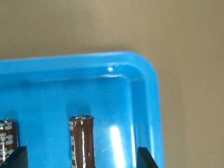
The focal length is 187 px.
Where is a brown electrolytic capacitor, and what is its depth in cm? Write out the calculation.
Pixel: (82, 145)
Edges: (71, 145), (93, 144)
Span in the image = sqrt((93 - 71)^2 + (145 - 144)^2) = 22 px
Real span: about 2.4 cm
Distance = focal length * real span / span in the image = 187 * 2.4 / 22 = 20.4 cm
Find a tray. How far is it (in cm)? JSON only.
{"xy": [59, 63], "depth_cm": 19.5}
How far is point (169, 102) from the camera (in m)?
0.234
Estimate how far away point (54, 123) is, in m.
0.227
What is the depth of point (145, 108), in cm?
20.7
